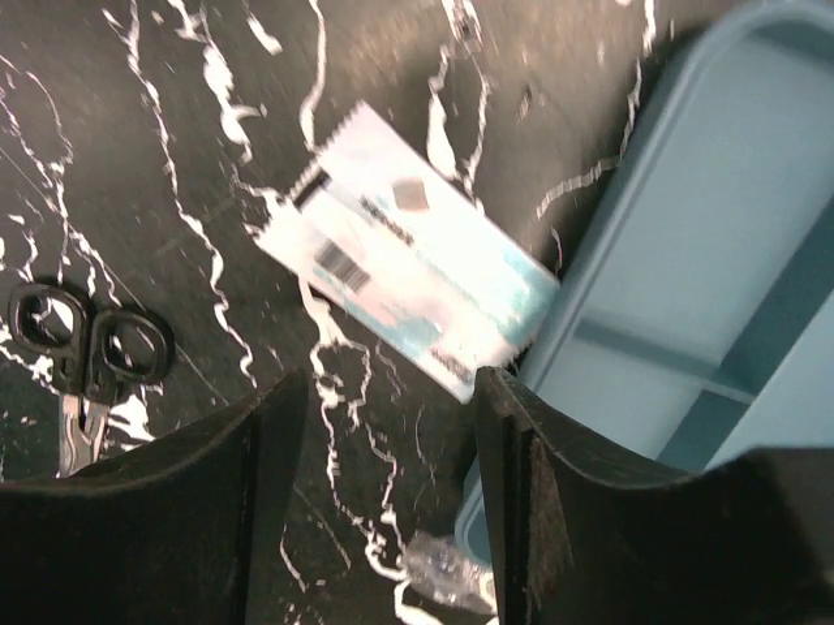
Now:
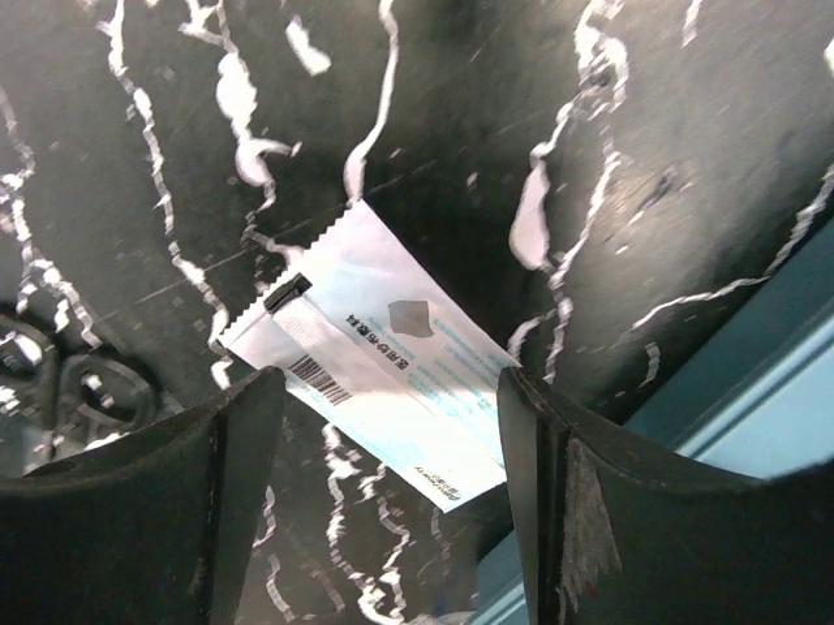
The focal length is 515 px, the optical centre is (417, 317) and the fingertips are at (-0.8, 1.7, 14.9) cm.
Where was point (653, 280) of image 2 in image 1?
[539, 171]
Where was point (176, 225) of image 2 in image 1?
[179, 187]
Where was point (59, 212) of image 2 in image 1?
[90, 190]
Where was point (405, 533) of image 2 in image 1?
[394, 461]
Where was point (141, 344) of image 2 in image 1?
[155, 296]
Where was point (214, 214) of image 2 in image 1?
[208, 173]
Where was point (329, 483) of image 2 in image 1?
[322, 415]
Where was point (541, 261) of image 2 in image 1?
[454, 170]
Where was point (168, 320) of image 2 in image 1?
[176, 270]
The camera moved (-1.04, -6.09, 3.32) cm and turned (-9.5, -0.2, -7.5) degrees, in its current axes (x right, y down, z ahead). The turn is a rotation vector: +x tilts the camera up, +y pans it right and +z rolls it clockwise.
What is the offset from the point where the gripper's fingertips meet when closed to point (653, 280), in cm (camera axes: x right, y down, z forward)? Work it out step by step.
In image 1: (539, 171)
Lens distortion: small
Corrected for the turn = (539, 171) rotated by (9.5, 0.2, 7.5) degrees = (573, 92)
Parallax in y = 92 − 280 = -188 px
Pixels from centre = 92 − 317 = -225 px
Depth = (focal length × move down − pixels from centre × move ahead) ÷ parallax = (515 × (-6.09) − (-225) × 3.32) ÷ (-188) = (-3136.35 − (-747)) ÷ (-188) = -2389.35 ÷ (-188) = 12.7 cm
Right of the camera = (x − centre x) × depth ÷ focal length = (653 − 417) × 12.7 ÷ 515 = 5.8 cm
Down from the camera = (y − centre y) × depth ÷ focal length = (280 − 317) × 12.7 ÷ 515 = -0.9 cm
From the fingertips = (right, down, depth) − fingertips = (5.8, -0.9, 12.7) − (-0.8, 1.7, 14.9) = (6.6, -2.6, -2.2) cm
If I closed now, would that point be between the fingertips? no
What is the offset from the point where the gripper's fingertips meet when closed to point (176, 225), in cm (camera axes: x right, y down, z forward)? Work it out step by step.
In image 1: (179, 187)
Lens distortion: small
Corrected for the turn = (179, 187) rotated by (9.5, 0.2, 7.5) degrees = (192, 59)
Parallax in y = 59 − 225 = -166 px
Pixels from centre = 59 − 317 = -258 px
Depth = (focal length × move down − pixels from centre × move ahead) ÷ parallax = (515 × (-6.09) − (-258) × 3.32) ÷ (-166) = (-3136.35 − (-856.56)) ÷ (-166) = -2279.79 ÷ (-166) = 13.7 cm
Right of the camera = (x − centre x) × depth ÷ focal length = (176 − 417) × 13.7 ÷ 515 = -6.4 cm
Down from the camera = (y − centre y) × depth ÷ focal length = (225 − 317) × 13.7 ÷ 515 = -2.4 cm
From the fingertips = (right, down, depth) − fingertips = (-6.4, -2.4, 13.7) − (-0.8, 1.7, 14.9) = (-5.6, -4.1, -1.2) cm
If I closed now, would that point be between the fingertips? no
